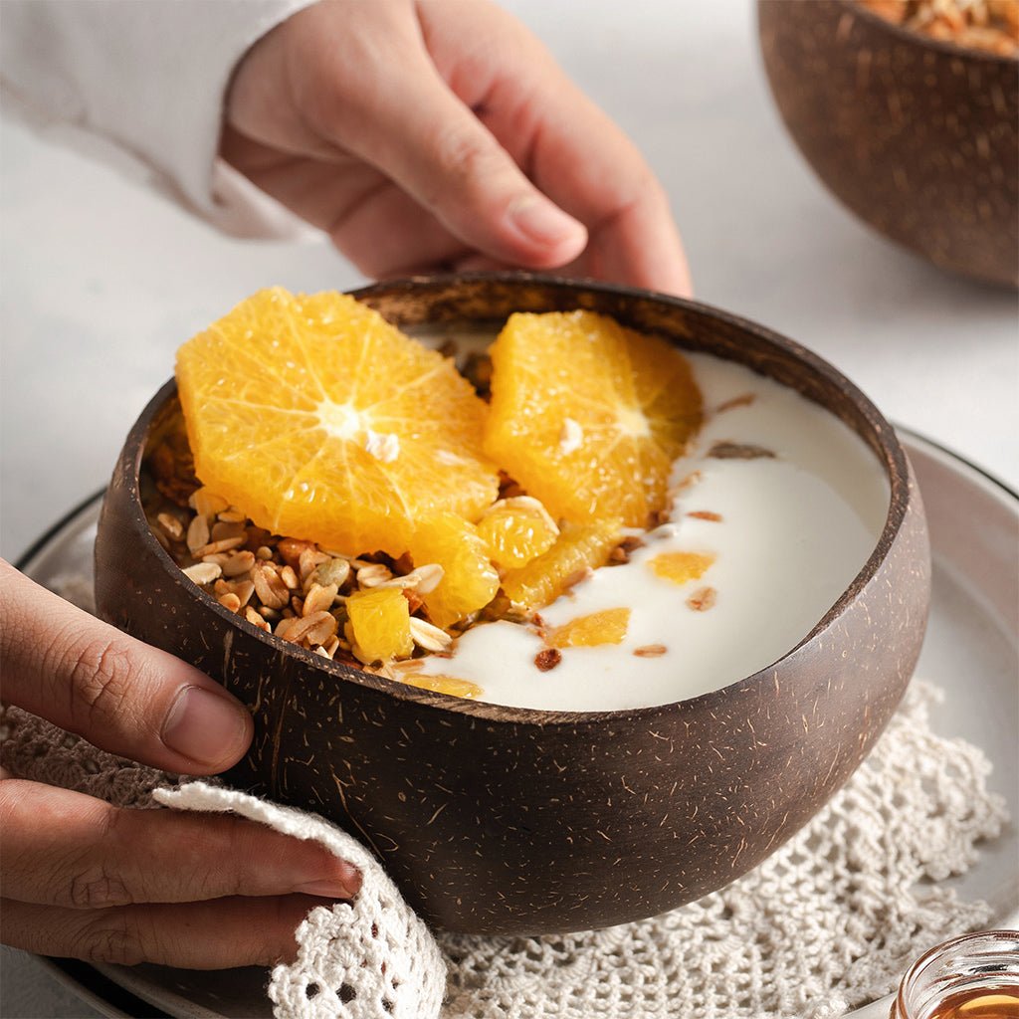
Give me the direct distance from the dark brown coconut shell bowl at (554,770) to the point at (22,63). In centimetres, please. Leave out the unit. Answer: 27.9
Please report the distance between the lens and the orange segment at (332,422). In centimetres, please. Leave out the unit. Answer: 38.6
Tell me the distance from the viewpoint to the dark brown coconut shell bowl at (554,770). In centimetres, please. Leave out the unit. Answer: 32.6
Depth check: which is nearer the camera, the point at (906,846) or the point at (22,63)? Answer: point at (906,846)
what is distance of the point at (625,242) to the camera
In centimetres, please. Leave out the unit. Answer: 50.9
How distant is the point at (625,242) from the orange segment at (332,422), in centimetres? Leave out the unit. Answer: 14.5
